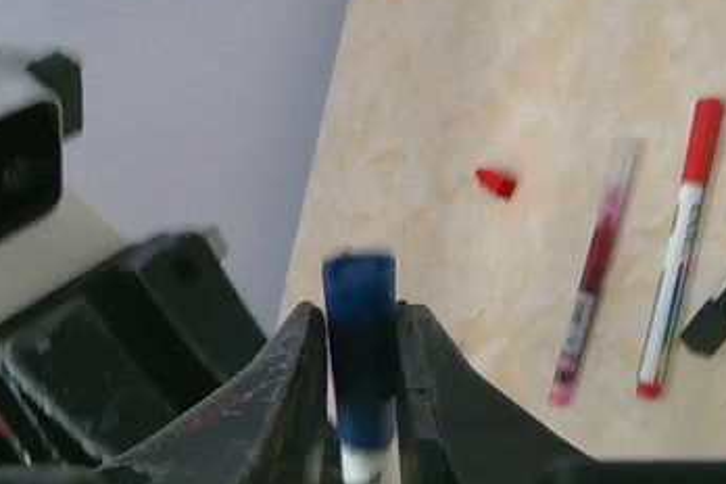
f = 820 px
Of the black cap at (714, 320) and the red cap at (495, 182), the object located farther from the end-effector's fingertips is the red cap.
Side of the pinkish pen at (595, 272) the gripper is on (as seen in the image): left
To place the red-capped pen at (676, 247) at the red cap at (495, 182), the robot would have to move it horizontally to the left in the image.
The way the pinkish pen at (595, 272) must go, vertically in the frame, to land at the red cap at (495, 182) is up.
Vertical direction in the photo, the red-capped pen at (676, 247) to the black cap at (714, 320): down.
